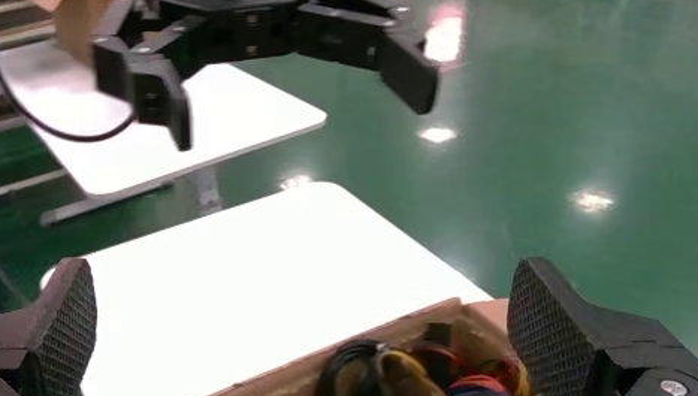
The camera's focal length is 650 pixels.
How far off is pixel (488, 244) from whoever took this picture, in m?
approximately 2.19 m
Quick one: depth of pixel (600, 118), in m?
approximately 2.95 m
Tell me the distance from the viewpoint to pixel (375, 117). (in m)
approximately 3.03 m
